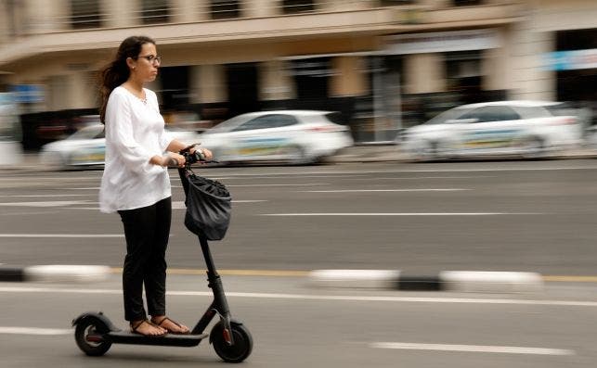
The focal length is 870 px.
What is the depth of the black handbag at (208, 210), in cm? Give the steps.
Opposite edges: (208, 178), (208, 240)
Actual size: about 31.5 cm
Size in the image = 240 - 178 = 62 px
Depth = focal length * actual size / size in the image = 870 * 31.5 / 62 = 442.0 cm
